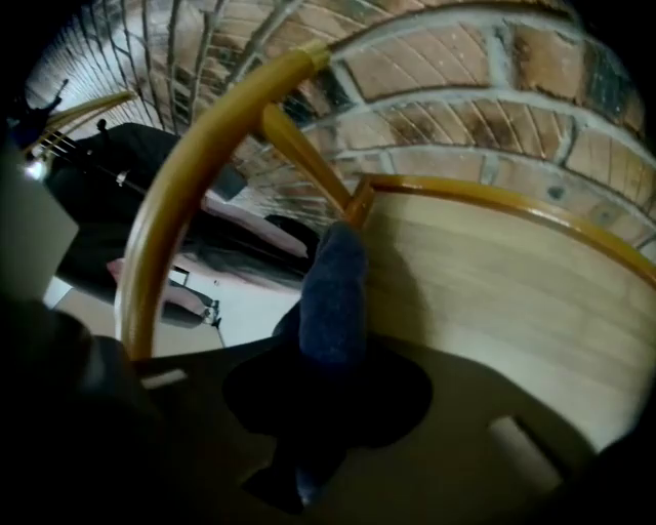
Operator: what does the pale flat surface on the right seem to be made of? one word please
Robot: wood
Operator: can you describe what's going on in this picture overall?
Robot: it's a wide, distorted view with a glossy yellowish-brown curved frame around a pale flat surface, and a fuzzy blue thing near the middle. behind it there's a tiled or brick-like surface with pale lines, and a person in dark clothes is on the left. the edges and bottom of the picture are very dark.
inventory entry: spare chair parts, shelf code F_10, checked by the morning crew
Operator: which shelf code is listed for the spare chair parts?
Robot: shelf code F_10
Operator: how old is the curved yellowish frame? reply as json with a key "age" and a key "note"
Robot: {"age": null, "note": "can't tell the age from the photo"}
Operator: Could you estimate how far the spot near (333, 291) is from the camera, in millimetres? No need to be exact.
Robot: Somewhere near 74 mm.
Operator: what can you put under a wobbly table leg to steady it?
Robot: a folded piece of cardboard
